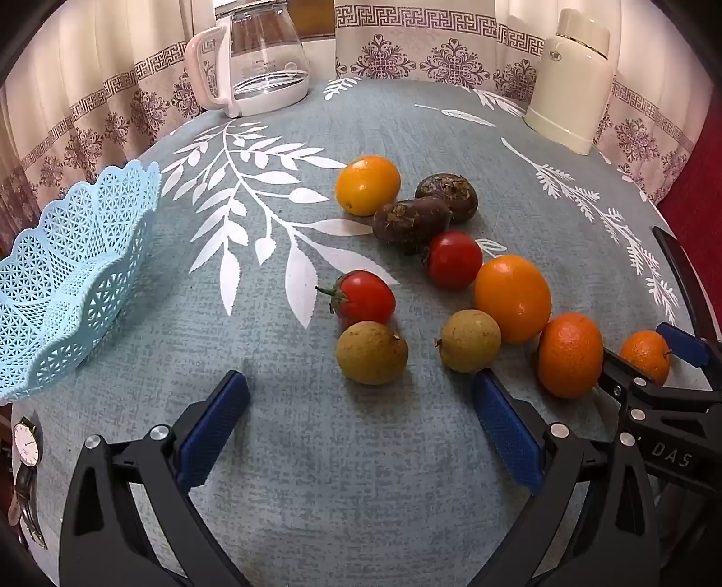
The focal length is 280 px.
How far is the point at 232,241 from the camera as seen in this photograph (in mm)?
164

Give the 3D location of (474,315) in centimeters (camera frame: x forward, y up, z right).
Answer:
(10.5, -0.8, 4.7)

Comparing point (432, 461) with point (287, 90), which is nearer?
point (432, 461)

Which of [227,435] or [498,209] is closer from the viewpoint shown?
[227,435]

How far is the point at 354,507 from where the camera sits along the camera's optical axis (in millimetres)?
81

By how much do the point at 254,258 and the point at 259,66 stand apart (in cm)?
43.4

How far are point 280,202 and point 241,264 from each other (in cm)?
6.1

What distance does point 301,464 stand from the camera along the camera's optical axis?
0.091 m

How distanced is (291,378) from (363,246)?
0.281 feet

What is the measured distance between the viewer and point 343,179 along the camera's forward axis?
0.521 ft

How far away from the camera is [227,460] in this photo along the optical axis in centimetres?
9.0

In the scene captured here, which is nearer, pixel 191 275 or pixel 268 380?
pixel 268 380

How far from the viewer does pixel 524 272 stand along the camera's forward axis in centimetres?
10.8

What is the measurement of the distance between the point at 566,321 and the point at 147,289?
234 mm

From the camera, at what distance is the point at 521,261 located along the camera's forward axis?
11.2 cm

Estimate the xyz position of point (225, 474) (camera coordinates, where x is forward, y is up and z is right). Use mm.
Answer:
(86, -72, -54)

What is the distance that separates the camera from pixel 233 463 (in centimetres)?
8.9
